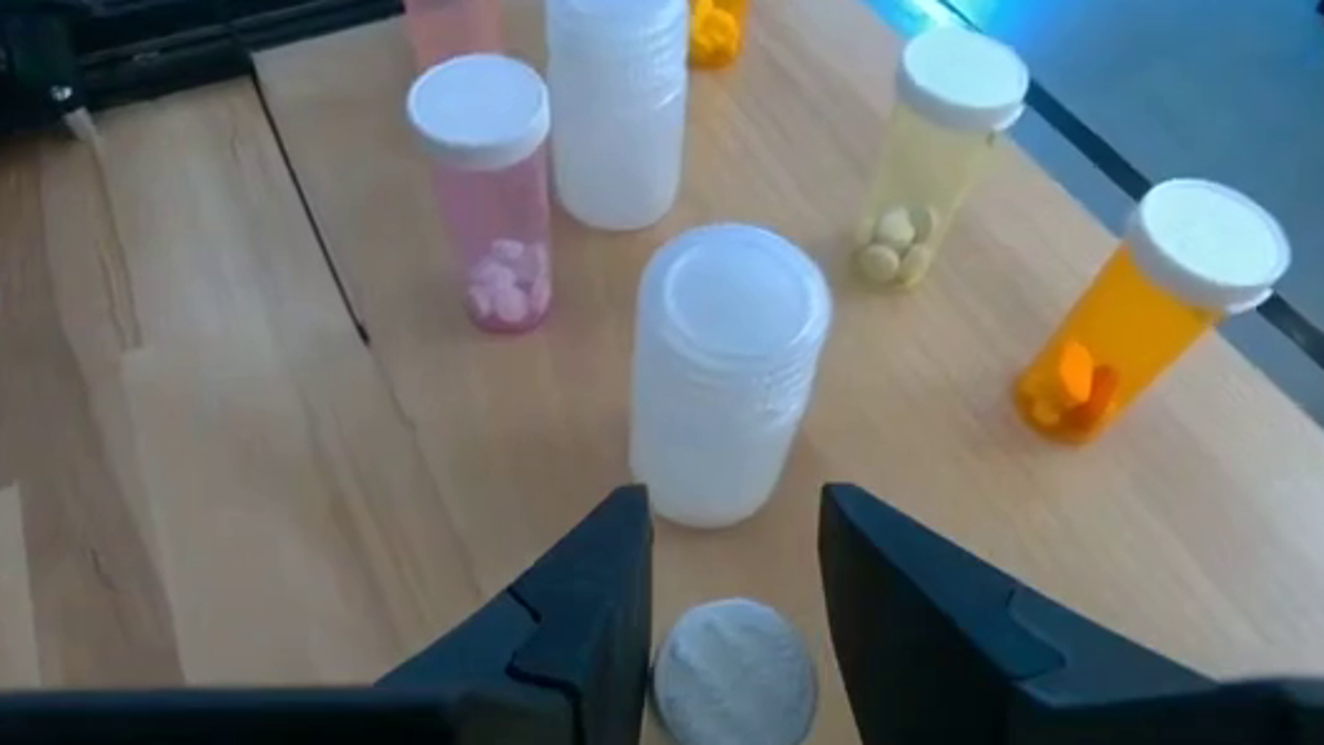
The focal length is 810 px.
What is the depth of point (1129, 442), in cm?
19.7
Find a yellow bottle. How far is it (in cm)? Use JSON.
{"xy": [1197, 264], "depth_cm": 14.3}
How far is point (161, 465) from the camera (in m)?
0.33
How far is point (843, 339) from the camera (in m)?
0.21
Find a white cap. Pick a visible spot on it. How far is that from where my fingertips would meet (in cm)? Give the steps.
Where the fingertips would meet: pixel (749, 516), depth ~ 10.9 cm
White cap: pixel (480, 99), depth ~ 15.3 cm
Ahead = object depth - fingertip depth = 15.3 - 10.9 = 4.4 cm
Right of the fingertips ~ -4.6 cm
Down from the fingertips ~ -7.1 cm
Distance = sqrt(ahead**2 + right**2 + down**2) = sqrt(4.4**2 + (-4.6)**2 + (-7.1)**2) = 9.5 cm
